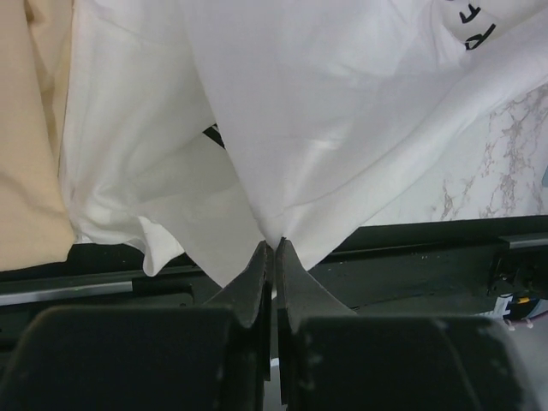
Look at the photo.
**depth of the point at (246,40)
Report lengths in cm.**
24.3

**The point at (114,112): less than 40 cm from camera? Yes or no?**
yes

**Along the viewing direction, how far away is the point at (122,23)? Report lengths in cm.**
23.1

